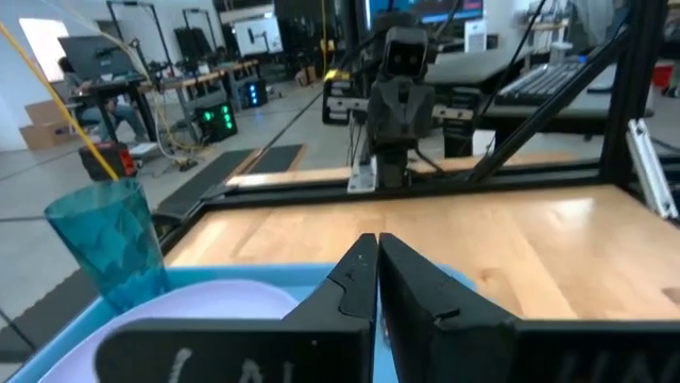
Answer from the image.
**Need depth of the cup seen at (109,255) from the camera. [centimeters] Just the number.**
36.0

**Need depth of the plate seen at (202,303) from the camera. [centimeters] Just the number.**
39.2

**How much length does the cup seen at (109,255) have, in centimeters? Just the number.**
14.5

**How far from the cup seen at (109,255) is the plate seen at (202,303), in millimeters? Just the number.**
109

